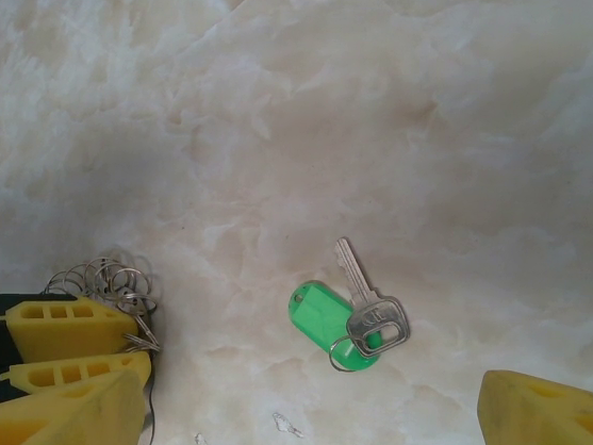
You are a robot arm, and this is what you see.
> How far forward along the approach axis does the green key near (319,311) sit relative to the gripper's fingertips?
Something like 0.086 m.
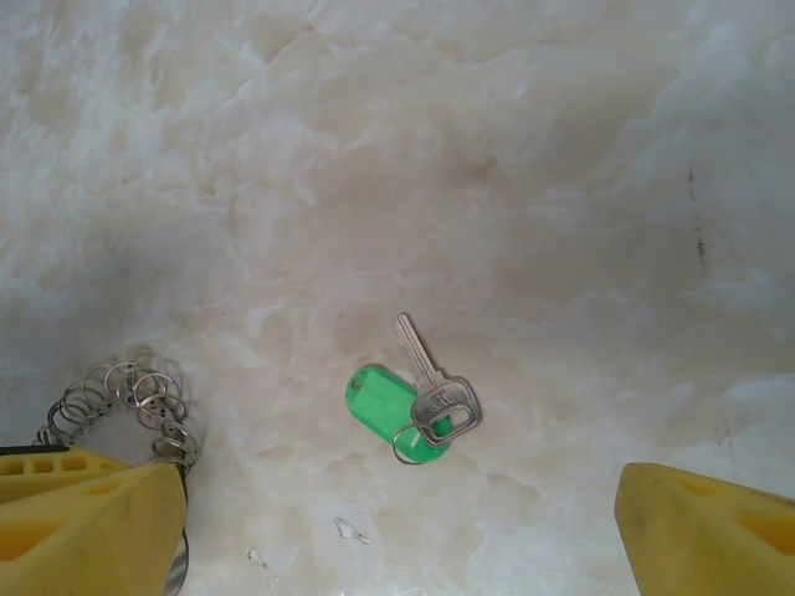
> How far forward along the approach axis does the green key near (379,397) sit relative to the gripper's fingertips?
Something like 0.090 m.
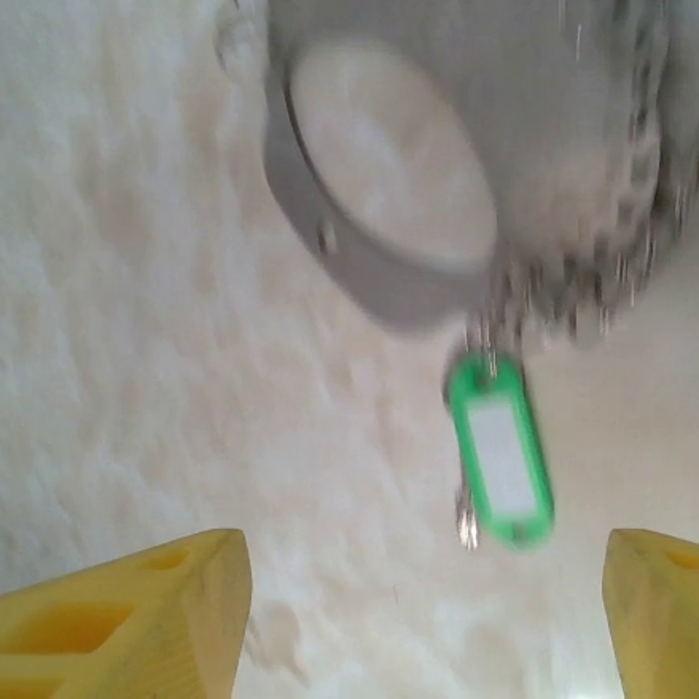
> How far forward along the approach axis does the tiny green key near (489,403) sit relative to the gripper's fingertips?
Something like 0.071 m.
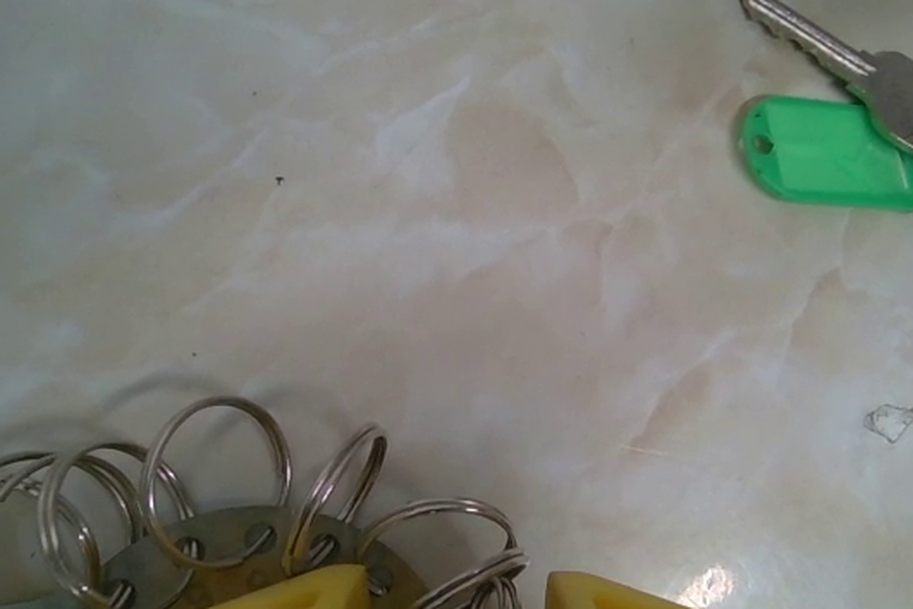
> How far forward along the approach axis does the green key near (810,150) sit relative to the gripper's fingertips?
Something like 0.065 m.
